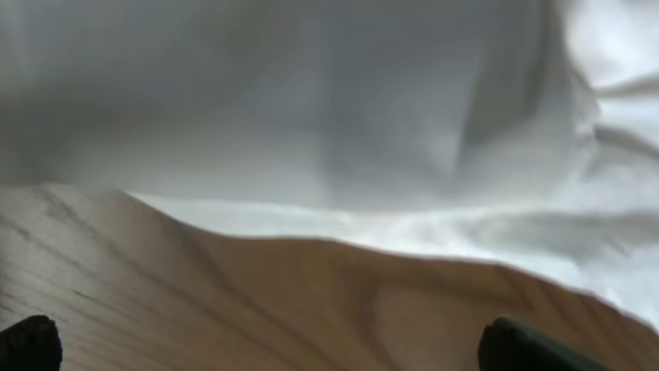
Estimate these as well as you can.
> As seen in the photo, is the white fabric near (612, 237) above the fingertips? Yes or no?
Yes.
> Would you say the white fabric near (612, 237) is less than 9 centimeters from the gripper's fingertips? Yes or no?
No.
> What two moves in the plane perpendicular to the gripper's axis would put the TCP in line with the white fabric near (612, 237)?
16.1 centimeters right, 4.4 centimeters down.
